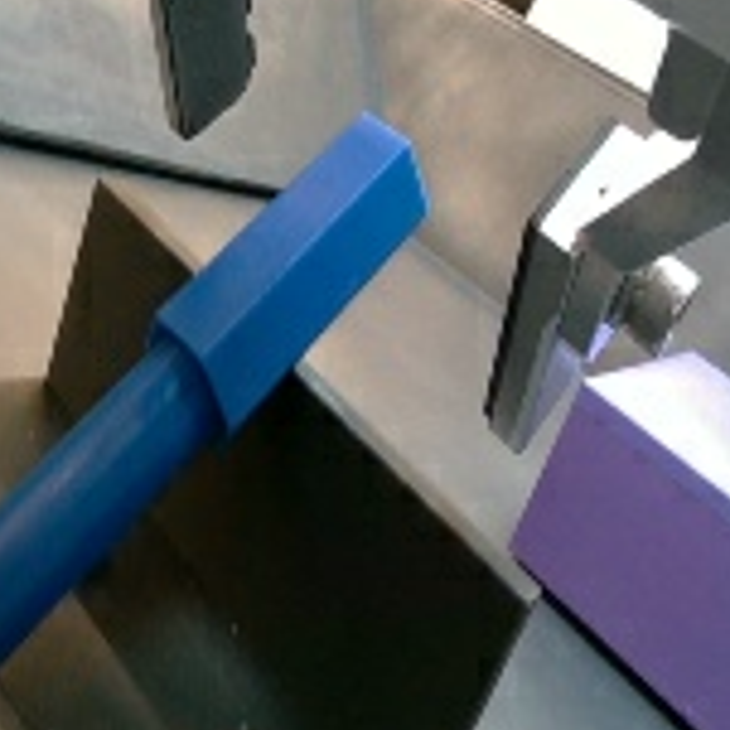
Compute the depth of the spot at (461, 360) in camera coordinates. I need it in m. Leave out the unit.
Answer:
0.414
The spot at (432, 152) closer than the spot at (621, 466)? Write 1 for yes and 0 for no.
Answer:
0
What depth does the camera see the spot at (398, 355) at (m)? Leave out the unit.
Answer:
0.367
